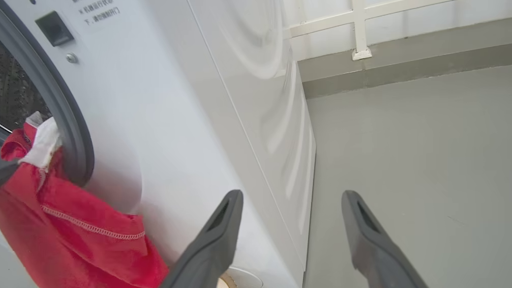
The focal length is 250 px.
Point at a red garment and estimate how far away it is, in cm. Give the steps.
Pixel: (76, 259)
Endpoints: (27, 271), (104, 201)
Apparent span = √((104 - 27)² + (271 - 201)²) = 104 px
Real span ≈ 9.4 cm
Depth = focal length · real span / apparent span = 250 · 9.4 / 104 = 22.6 cm
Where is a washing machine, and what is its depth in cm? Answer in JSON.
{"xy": [187, 102], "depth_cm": 17.2}
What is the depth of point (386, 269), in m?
0.07
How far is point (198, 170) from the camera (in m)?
0.22
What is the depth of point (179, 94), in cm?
16.9
